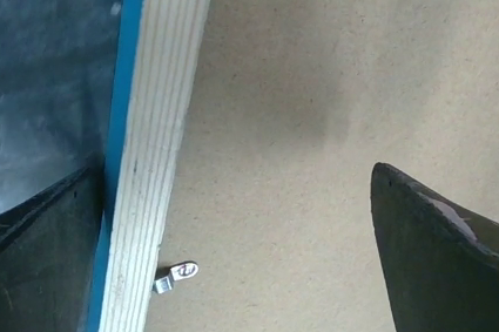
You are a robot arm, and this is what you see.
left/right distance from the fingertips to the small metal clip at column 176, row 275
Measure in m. Left by 0.022 m
